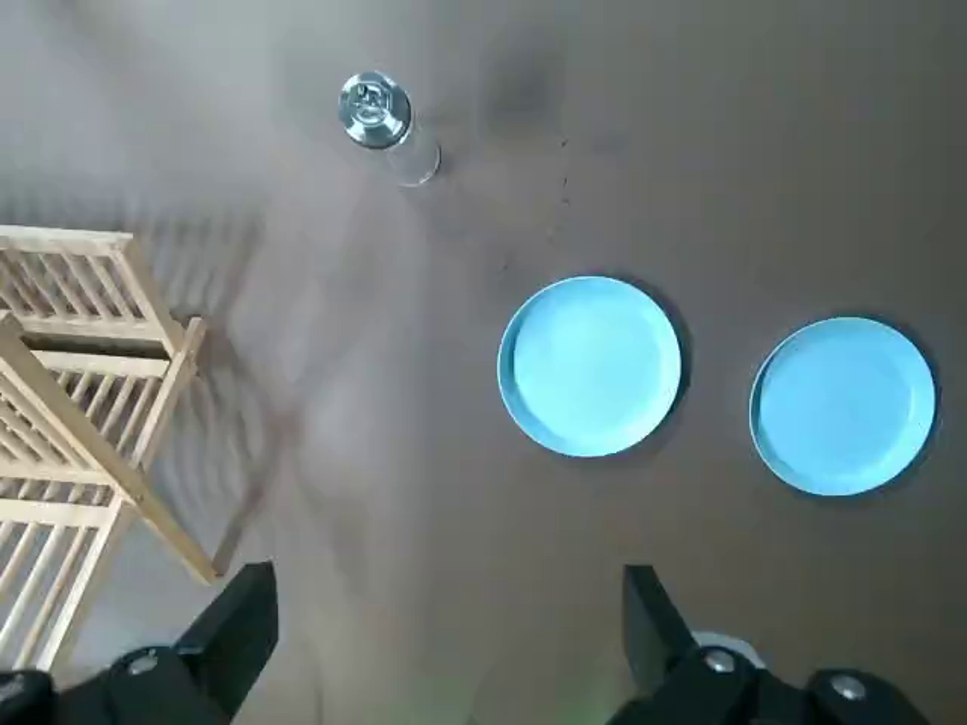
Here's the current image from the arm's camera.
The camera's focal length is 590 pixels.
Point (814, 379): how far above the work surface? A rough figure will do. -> 0 mm
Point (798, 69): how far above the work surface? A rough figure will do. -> 0 mm
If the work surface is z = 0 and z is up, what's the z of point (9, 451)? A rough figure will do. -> 143 mm
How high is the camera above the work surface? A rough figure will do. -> 604 mm
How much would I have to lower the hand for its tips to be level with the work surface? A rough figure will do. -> 457 mm
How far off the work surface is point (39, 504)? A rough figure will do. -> 133 mm
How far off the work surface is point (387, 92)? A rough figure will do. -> 168 mm
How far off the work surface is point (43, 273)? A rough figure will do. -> 68 mm
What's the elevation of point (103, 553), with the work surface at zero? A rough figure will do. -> 164 mm
